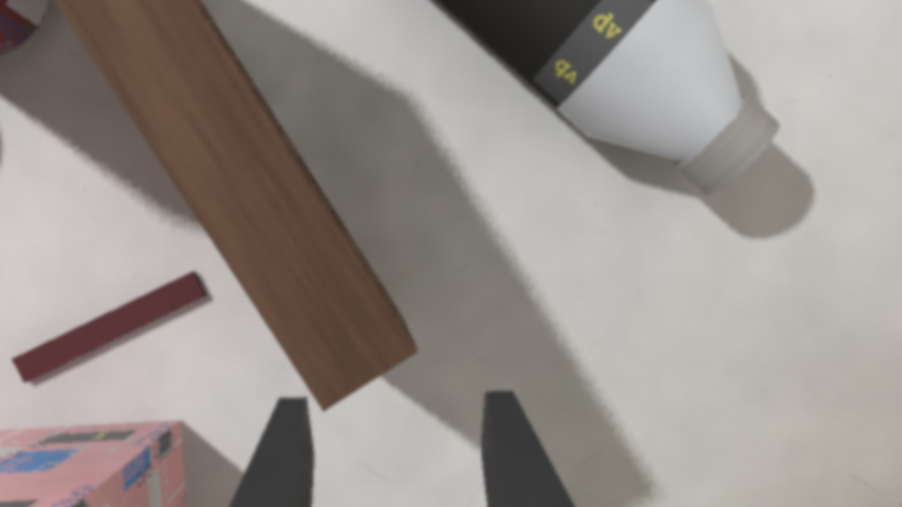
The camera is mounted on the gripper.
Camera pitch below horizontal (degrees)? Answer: 85
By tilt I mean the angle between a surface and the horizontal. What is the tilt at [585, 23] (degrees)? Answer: 24
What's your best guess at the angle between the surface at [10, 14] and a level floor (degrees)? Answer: 90
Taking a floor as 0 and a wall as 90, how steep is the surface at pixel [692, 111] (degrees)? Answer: 32
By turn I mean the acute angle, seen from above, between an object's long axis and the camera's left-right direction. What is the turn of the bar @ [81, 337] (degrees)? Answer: 25
